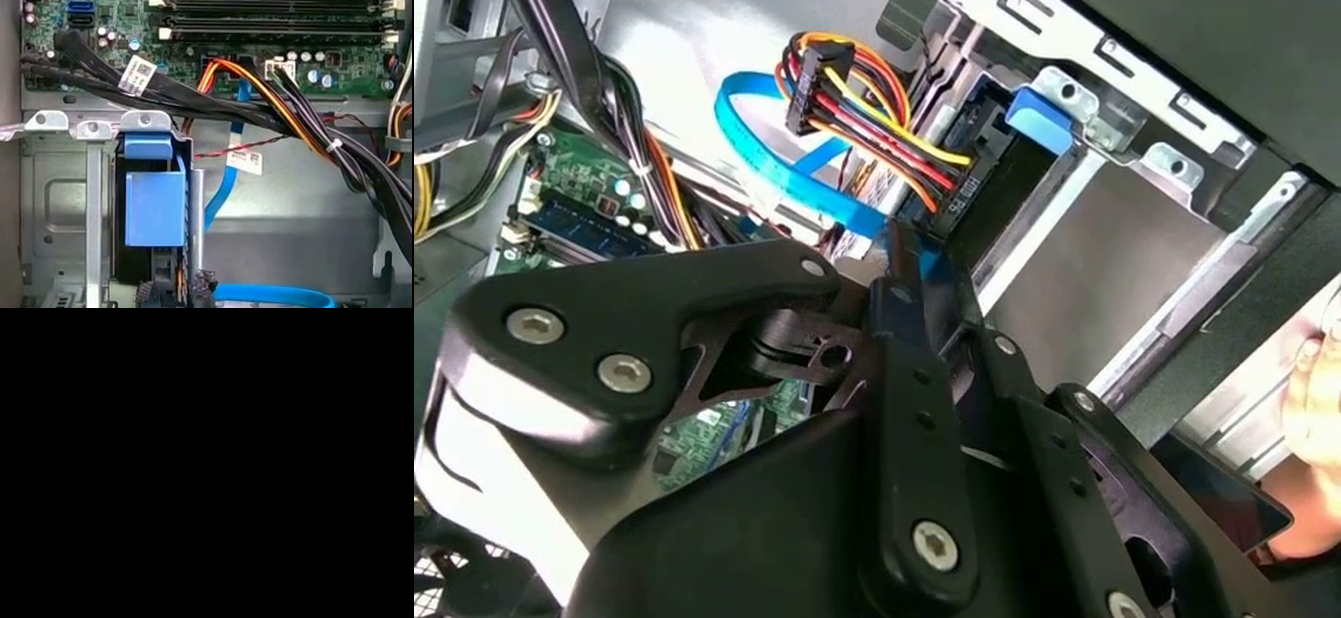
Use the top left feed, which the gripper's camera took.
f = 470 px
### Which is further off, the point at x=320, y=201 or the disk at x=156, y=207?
the point at x=320, y=201

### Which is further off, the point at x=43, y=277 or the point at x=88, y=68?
the point at x=43, y=277

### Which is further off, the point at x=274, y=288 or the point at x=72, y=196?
the point at x=72, y=196

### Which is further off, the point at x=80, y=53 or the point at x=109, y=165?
the point at x=80, y=53

